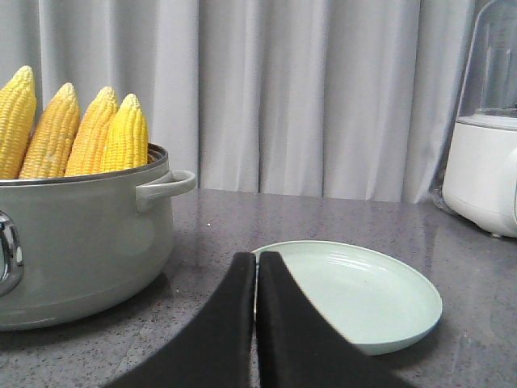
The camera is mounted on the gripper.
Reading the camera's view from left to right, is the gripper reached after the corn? Yes
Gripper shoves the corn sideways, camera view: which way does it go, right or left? Left
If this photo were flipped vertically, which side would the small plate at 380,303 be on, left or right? Right
